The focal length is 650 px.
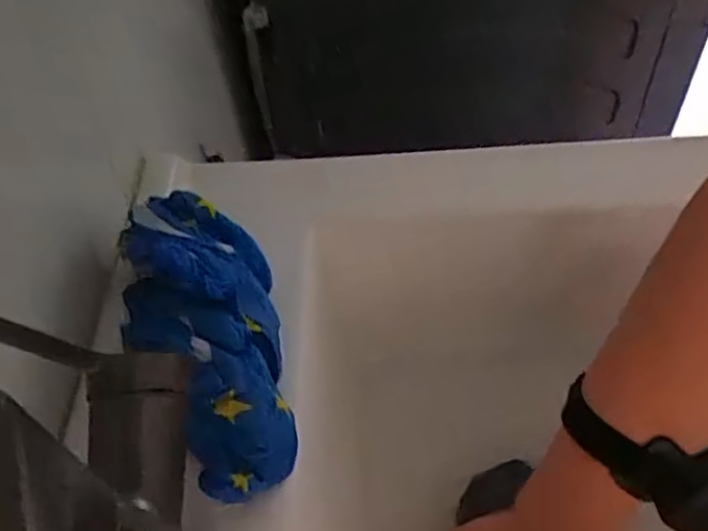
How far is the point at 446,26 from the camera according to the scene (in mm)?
758

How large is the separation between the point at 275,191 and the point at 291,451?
0.768ft

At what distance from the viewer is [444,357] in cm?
51.8

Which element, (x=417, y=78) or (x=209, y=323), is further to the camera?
(x=417, y=78)

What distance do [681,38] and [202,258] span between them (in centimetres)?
66.6

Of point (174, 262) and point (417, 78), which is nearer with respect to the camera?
point (174, 262)

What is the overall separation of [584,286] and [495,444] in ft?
0.506

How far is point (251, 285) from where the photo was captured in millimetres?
370

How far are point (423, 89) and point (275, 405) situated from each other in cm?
62.0

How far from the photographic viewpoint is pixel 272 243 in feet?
1.811

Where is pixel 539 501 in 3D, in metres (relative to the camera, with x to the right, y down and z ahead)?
(0.108, 0.137, 0.378)

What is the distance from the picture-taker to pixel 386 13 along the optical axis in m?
0.739

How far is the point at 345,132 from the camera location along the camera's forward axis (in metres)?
0.927

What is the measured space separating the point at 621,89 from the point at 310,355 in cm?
56.7

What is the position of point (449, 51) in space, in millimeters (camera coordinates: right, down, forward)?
(118, -263, 801)

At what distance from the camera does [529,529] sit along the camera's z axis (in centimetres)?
37.9

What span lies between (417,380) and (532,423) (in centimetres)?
10.9

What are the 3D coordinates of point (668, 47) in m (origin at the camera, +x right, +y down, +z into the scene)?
(0.369, -0.256, 0.764)

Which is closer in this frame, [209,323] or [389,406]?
[209,323]

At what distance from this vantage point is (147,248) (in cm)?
36.7

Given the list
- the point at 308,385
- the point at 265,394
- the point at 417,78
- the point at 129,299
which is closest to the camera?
the point at 265,394

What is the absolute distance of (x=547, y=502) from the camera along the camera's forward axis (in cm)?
37.6

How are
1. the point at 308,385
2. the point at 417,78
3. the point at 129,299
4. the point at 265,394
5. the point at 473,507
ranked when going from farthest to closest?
the point at 417,78, the point at 308,385, the point at 473,507, the point at 129,299, the point at 265,394
